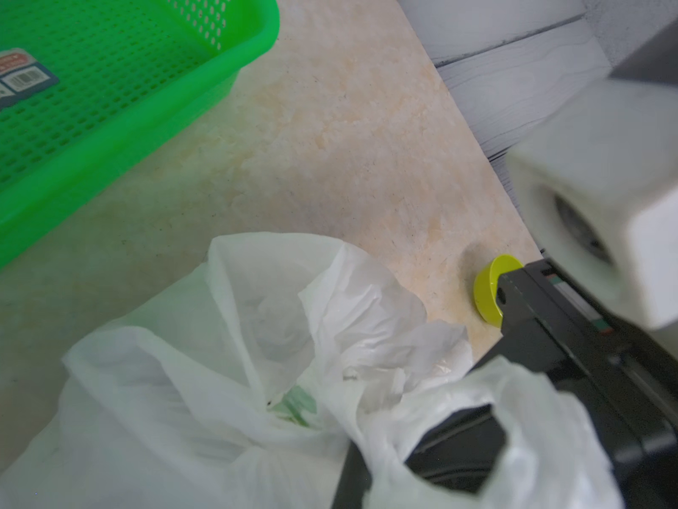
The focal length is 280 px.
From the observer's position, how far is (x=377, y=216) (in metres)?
0.378

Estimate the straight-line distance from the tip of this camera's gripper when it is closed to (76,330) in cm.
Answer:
24.2

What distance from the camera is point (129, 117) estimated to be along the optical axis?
195 mm

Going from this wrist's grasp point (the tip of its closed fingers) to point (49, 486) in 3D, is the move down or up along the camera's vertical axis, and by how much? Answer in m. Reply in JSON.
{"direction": "down", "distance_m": 0.078}

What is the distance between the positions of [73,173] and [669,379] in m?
0.273

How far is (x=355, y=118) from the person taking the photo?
413mm

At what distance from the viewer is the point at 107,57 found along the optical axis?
0.295 metres

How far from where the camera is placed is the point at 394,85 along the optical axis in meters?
0.475

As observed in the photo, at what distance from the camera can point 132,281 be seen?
0.251m

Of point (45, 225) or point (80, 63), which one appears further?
point (80, 63)

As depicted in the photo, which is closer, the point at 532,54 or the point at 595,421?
the point at 595,421

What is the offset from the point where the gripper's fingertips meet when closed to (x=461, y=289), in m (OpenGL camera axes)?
(0.177, 0.006, -0.318)

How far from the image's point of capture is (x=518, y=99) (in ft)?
1.732

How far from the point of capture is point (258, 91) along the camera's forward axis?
1.166 feet

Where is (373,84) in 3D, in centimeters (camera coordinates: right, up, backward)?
(5.7, 24.6, -45.3)

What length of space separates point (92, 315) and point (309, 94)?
323 mm

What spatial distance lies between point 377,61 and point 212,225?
0.375 metres

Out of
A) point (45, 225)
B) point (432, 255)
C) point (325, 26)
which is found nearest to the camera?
point (45, 225)

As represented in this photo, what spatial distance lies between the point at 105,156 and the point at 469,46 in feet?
2.026

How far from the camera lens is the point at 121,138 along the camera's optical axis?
0.628 ft

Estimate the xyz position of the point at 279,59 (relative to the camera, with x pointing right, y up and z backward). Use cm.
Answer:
(-7.3, 23.2, -38.5)

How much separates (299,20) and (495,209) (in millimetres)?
424

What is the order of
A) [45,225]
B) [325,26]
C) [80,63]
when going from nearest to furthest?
1. [45,225]
2. [80,63]
3. [325,26]

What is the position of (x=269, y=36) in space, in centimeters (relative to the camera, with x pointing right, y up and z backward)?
(-5.9, 17.8, -26.6)

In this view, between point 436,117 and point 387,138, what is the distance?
14.0cm

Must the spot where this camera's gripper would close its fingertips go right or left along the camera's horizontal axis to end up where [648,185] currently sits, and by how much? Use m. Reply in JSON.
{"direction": "right", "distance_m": 0.031}

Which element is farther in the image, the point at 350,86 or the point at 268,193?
the point at 350,86
